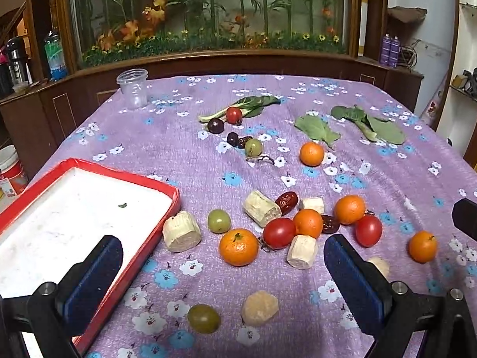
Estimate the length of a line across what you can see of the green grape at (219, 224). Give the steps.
Real size: about 2.5 cm
Edge pixels: (219, 209), (219, 233)
Apparent size = 233 - 209 = 24 px
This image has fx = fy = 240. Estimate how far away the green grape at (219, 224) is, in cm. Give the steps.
Depth = focal length * real size / apparent size = 240 * 2.5 / 24 = 25.0 cm
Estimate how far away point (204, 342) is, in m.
0.150
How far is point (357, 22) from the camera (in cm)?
116.1
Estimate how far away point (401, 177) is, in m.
0.302
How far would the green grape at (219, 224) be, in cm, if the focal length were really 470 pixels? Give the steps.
Depth = focal length * real size / apparent size = 470 * 2.5 / 24 = 49.0 cm
